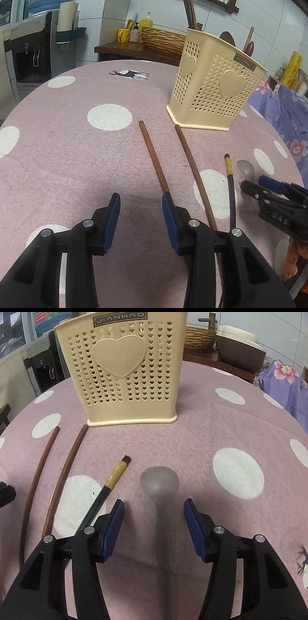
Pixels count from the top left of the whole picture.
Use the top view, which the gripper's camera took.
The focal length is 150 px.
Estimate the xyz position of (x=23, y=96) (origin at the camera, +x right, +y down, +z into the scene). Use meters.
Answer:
(-0.815, -0.380, 0.590)

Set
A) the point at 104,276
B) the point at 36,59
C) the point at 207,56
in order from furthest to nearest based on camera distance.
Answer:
the point at 36,59 → the point at 207,56 → the point at 104,276

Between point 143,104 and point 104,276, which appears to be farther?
point 143,104

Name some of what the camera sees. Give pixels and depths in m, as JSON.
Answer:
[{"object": "table", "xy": [58, 154], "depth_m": 0.149}]

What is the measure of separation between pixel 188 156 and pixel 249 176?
4.82 inches

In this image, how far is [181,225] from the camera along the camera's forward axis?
7.8cm

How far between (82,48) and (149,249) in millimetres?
1002

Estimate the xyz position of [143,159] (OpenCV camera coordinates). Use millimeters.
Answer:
(-13, 7, 176)

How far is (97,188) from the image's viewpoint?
13.8 cm

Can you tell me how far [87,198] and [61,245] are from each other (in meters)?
0.075

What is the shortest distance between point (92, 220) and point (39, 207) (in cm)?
8.3

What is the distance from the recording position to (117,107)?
232 mm

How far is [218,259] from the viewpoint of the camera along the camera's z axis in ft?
0.390

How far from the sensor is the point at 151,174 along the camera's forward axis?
0.541 ft

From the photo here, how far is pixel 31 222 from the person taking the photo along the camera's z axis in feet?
0.302

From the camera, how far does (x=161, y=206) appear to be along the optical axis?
14.3 centimetres

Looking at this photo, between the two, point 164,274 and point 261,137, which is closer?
point 164,274

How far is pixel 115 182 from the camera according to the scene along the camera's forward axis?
148mm
